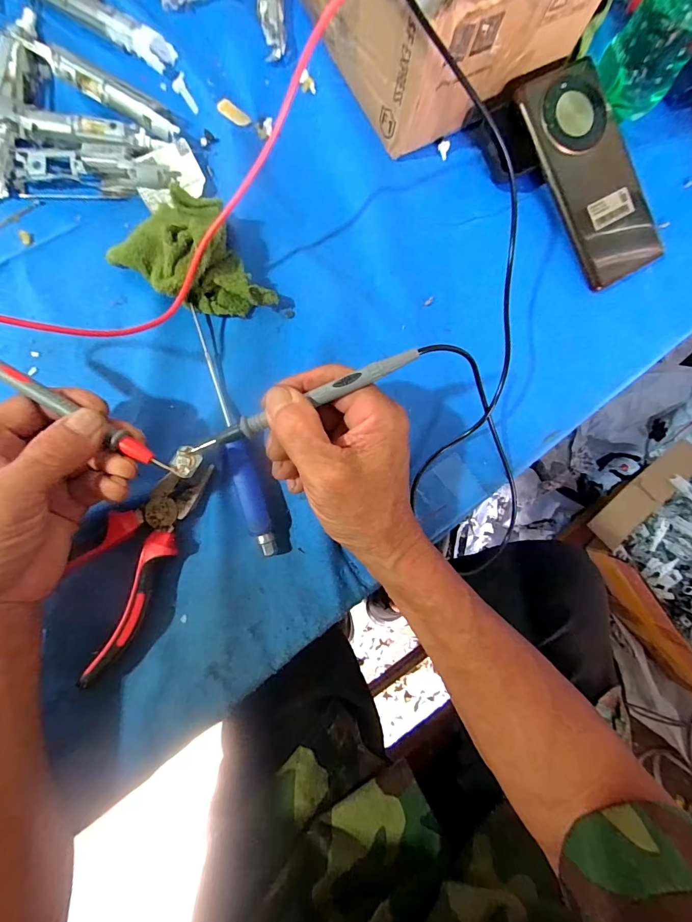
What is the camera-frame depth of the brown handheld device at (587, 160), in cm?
33.0
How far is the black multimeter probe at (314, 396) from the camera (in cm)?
24.2
